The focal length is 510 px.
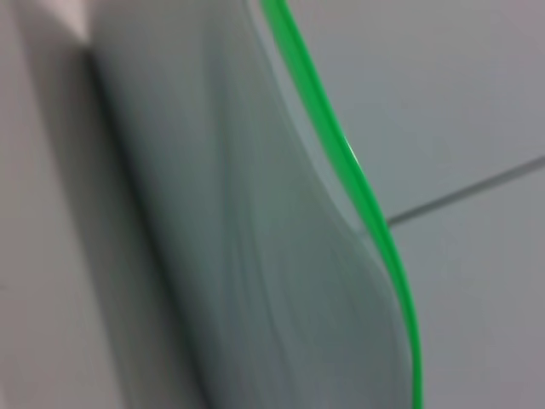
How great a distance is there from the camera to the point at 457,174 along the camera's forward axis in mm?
371

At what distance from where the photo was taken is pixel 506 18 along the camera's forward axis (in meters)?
0.387

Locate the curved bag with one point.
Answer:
[256, 256]

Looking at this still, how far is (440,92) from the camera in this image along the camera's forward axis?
1.257ft

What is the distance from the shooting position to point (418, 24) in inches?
15.65

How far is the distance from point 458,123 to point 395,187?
0.065 metres

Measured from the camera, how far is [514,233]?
35.9cm

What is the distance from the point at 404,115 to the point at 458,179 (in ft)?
0.200

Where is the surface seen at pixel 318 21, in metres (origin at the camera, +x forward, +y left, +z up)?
(0.408, -0.031, 0.145)

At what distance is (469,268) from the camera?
36.0cm

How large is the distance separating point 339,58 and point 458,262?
0.580 feet

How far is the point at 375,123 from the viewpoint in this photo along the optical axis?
0.387m

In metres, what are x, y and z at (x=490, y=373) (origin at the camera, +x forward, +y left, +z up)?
(0.348, -0.142, -0.112)

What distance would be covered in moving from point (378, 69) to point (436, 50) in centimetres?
4.4

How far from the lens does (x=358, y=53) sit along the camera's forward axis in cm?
40.0
